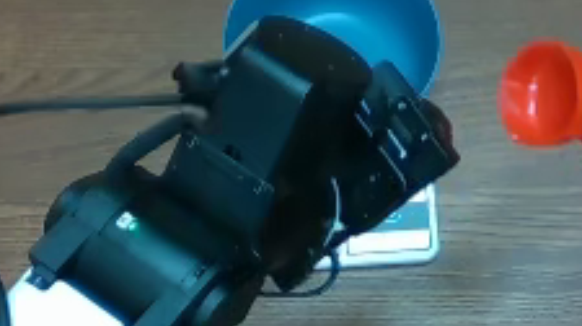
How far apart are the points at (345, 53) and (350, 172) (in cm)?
10.0
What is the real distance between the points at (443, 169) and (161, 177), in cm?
16.5
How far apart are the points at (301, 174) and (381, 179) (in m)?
0.095
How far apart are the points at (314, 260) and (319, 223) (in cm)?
5.8
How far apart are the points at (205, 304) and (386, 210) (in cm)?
16.9
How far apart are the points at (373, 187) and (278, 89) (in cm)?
14.0
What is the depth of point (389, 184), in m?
0.614
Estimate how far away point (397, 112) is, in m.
0.626
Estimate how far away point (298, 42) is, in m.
0.518
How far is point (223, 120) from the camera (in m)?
0.507
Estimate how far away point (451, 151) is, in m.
0.619
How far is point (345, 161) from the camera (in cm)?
62.3
